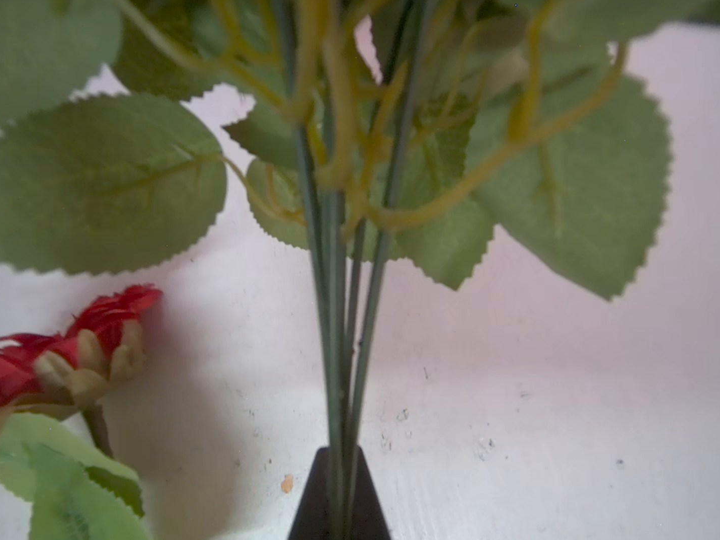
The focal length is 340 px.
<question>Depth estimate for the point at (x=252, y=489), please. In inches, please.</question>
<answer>Estimated at 6.3 inches.</answer>
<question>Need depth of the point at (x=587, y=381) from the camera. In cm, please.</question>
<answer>16.4 centimeters from the camera.</answer>
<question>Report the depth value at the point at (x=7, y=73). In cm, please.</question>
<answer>5.1 centimeters, roughly.</answer>
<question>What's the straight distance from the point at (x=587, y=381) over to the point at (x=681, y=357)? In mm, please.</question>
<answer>My estimate is 43 millimeters.</answer>
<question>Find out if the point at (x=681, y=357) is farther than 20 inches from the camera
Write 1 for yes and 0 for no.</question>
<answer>0</answer>
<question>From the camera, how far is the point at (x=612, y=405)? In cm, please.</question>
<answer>It's about 16.1 centimeters away.</answer>
